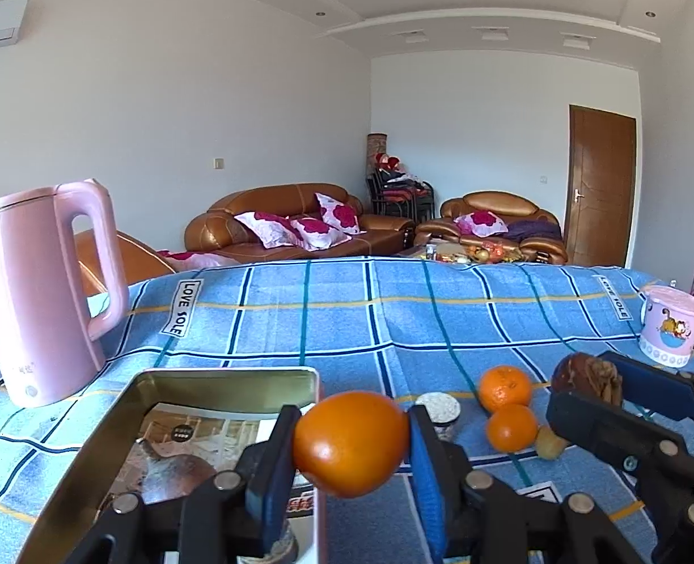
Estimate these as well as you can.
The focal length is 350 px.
the tabletop @ (341, 314) depth (from camera) - 39.8 centimeters
the open metal tin @ (97, 484) / pixel (214, 71) distance - 303.9 centimeters
point-to-point distance pixel (398, 185)–the tabletop @ (341, 314) - 376.9 centimeters
